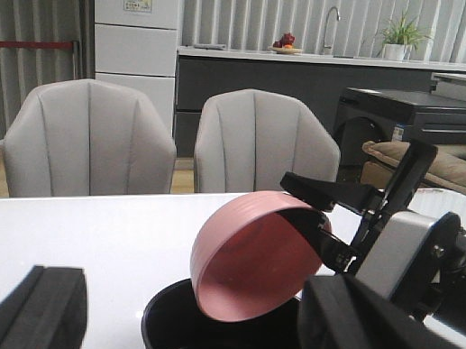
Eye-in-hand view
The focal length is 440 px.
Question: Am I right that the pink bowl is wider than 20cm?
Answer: no

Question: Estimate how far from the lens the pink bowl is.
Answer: 41.9cm

